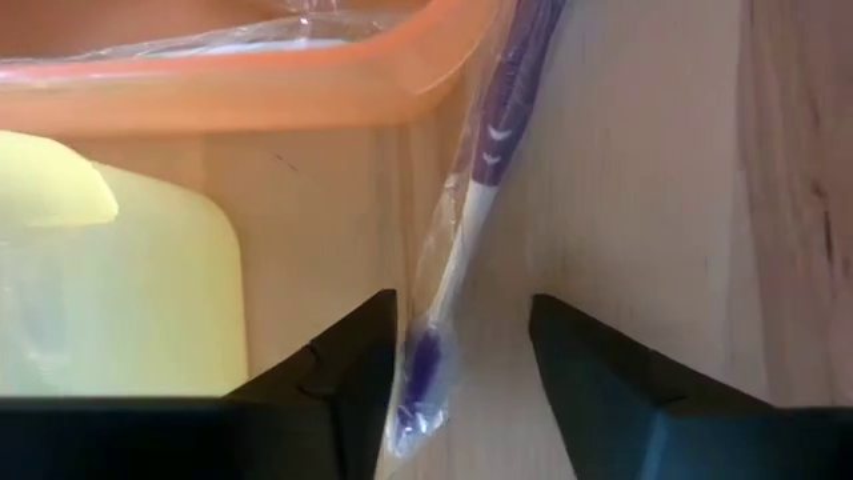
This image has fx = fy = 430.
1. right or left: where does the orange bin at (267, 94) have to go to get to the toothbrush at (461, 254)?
right
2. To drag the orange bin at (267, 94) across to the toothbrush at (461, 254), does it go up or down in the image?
down
